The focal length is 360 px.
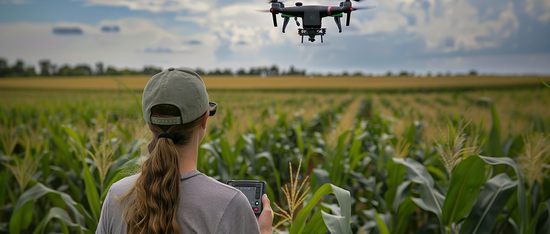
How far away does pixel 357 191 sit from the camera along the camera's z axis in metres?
4.65

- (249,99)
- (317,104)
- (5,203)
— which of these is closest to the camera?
(5,203)

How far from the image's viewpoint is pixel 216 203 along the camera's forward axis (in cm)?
111

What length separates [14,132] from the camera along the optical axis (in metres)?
6.23

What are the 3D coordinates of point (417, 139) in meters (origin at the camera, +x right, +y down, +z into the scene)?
(2.61, 0.41, 6.54)

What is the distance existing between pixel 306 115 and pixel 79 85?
24.3 metres

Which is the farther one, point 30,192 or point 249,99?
point 249,99

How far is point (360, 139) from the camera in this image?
13.9 ft

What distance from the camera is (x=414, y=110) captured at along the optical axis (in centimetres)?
1438

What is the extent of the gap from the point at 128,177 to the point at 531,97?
75.7 feet

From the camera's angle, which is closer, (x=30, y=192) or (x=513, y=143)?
(x=30, y=192)

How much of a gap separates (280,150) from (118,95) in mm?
16547

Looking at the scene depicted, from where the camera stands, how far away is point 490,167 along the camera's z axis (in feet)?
9.74

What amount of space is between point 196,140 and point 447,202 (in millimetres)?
1998

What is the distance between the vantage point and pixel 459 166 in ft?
7.83

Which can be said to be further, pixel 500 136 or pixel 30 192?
pixel 500 136

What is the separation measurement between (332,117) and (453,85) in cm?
2706

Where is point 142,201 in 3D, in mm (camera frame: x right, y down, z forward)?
(-420, 267, 1138)

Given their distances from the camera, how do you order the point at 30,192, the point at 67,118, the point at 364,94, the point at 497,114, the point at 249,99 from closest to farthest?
the point at 30,192
the point at 497,114
the point at 67,118
the point at 249,99
the point at 364,94

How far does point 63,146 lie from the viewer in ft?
14.2

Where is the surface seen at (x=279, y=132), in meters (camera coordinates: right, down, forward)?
(0.08, 0.30, 6.98)

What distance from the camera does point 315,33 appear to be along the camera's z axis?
123 centimetres

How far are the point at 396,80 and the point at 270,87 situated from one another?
18.6 m
